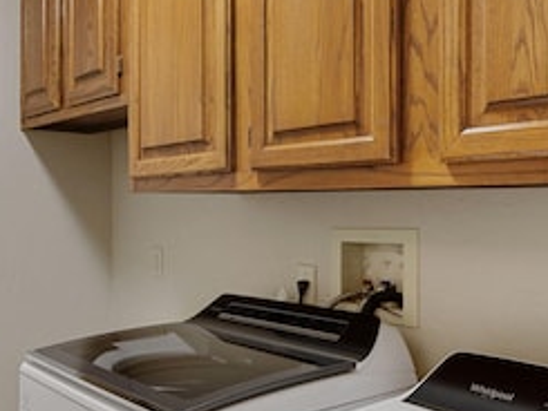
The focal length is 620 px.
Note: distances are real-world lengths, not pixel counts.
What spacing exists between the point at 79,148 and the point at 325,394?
1.67 meters

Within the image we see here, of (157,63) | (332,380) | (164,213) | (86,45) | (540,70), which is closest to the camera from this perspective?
(540,70)

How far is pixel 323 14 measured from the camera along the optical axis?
3.85 feet

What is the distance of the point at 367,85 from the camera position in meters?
1.11

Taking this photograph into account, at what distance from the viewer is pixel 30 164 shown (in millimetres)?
2352

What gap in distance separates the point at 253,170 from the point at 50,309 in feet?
4.77

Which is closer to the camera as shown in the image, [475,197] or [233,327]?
[475,197]

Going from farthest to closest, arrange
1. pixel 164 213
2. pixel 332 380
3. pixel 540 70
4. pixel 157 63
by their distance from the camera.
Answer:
pixel 164 213 > pixel 157 63 > pixel 332 380 > pixel 540 70

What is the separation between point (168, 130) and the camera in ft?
5.03

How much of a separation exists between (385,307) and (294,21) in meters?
0.72

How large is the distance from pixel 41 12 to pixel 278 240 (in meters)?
1.20

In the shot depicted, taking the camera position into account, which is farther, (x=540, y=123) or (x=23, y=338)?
(x=23, y=338)

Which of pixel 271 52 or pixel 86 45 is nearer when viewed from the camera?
pixel 271 52

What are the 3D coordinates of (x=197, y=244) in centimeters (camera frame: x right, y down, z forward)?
(-27, 13, 210)

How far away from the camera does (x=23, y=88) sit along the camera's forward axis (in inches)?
90.0

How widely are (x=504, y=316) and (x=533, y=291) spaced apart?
81 millimetres

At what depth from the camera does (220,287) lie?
2.01 metres

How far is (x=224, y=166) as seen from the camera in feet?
4.55

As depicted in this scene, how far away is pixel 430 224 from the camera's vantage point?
145 centimetres

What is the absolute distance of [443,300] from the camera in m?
1.43

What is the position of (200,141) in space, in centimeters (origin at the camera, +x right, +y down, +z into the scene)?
(-18, -15, 145)

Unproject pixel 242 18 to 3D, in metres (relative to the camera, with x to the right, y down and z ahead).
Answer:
(-0.07, -0.41, 1.35)

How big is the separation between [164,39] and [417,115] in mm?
755
